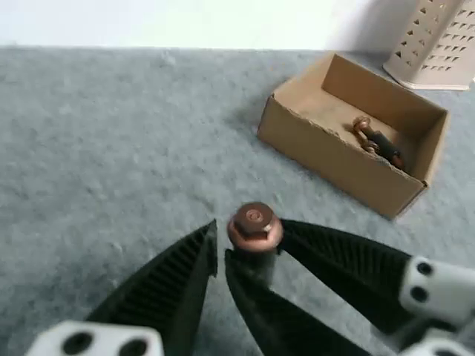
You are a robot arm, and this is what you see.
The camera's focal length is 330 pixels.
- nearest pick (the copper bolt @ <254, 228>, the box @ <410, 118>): The copper bolt
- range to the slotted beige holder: 48 centimetres
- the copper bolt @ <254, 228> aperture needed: 2 centimetres
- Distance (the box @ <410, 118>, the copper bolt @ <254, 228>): 35 centimetres
